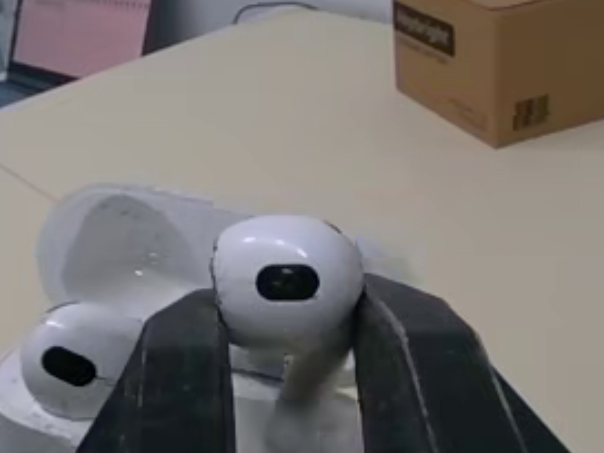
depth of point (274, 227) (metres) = 0.099
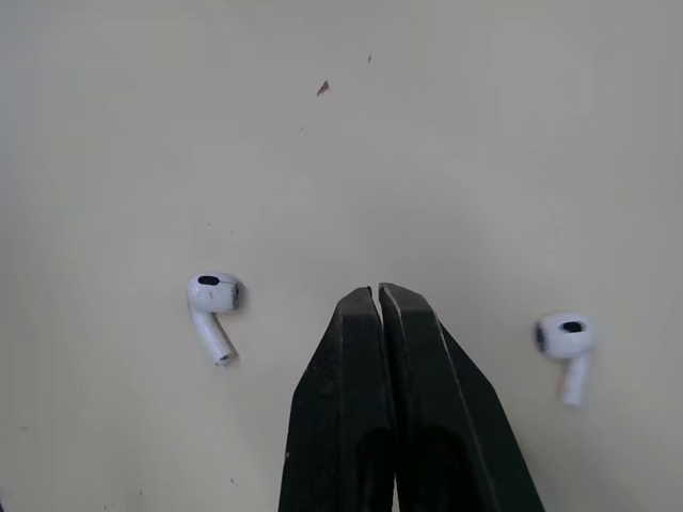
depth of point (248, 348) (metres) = 0.151
